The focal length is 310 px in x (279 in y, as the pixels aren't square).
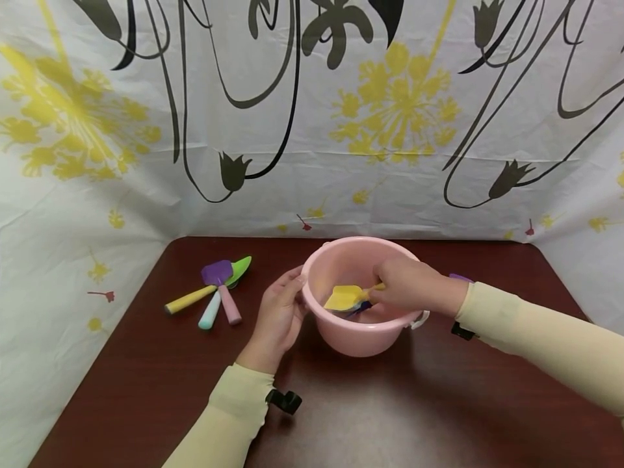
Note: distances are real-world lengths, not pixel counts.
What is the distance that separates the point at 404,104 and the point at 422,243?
0.457 m

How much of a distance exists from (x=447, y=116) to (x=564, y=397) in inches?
23.89

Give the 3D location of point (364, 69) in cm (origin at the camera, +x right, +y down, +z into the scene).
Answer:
(8.9, -30.6, 51.2)

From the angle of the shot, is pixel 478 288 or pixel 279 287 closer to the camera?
pixel 478 288

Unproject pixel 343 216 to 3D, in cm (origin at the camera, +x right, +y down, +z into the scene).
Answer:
(7.9, -4.8, 77.4)

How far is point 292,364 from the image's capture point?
23.16 inches

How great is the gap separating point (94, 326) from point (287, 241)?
45.6 cm

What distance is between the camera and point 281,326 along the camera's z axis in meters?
0.480

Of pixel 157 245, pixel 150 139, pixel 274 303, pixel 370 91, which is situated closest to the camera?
pixel 274 303

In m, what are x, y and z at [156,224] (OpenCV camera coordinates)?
(-0.368, -0.025, 0.790)

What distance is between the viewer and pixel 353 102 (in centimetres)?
55.4

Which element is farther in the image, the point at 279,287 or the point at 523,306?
the point at 279,287

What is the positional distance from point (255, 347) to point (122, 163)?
455 millimetres

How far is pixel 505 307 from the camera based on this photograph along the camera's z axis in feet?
1.148

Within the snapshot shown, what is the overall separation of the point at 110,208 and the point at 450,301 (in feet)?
2.144

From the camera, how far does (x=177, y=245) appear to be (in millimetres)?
859

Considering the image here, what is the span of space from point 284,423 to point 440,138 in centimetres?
63.8

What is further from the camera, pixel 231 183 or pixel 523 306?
pixel 231 183

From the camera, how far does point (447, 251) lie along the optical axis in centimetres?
87.5

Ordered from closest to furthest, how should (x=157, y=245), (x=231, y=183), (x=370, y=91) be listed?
(x=370, y=91)
(x=231, y=183)
(x=157, y=245)

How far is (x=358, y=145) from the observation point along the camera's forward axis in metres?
0.619

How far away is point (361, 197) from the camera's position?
0.722m

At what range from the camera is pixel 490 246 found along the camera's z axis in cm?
84.3
